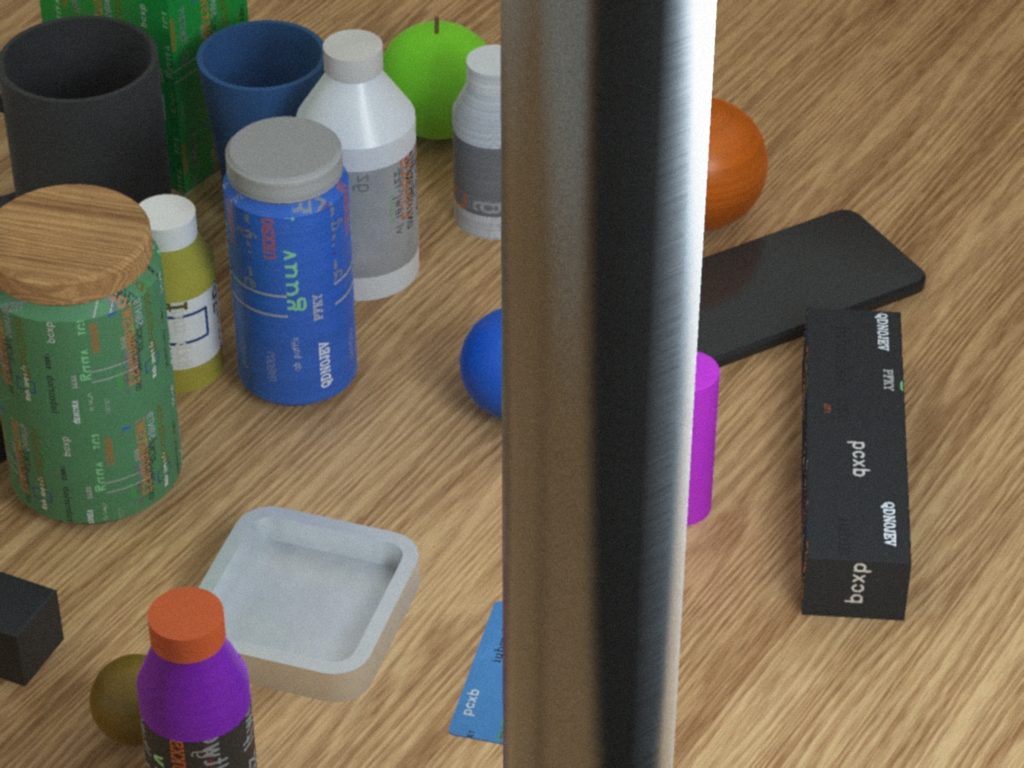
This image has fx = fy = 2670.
<question>how far between pixel 586,400 and the box at pixel 854,466
Round it.</question>
<answer>0.7 m.</answer>
<question>From where this photo was taken, how far away is the box at pixel 854,466? Round it.</question>
<answer>1.3 m.</answer>
<question>Is the jar at pixel 85,356 at less than 0.6 m from the camera? (yes/no)</question>
<answer>No.</answer>
